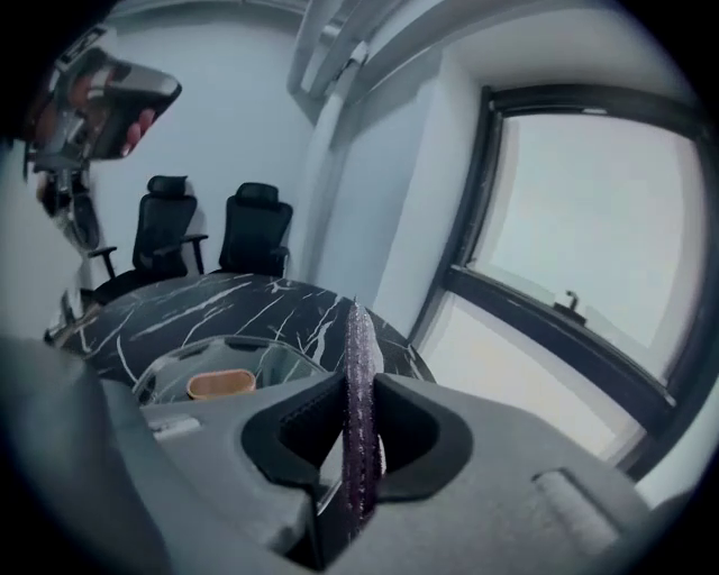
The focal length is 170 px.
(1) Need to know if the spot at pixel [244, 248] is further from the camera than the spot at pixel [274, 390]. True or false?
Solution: True
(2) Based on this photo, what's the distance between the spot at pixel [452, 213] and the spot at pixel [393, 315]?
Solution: 44.6 cm
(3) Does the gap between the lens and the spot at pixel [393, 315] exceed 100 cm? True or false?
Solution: False
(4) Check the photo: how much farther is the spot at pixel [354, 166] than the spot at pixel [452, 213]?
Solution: 26.6 cm
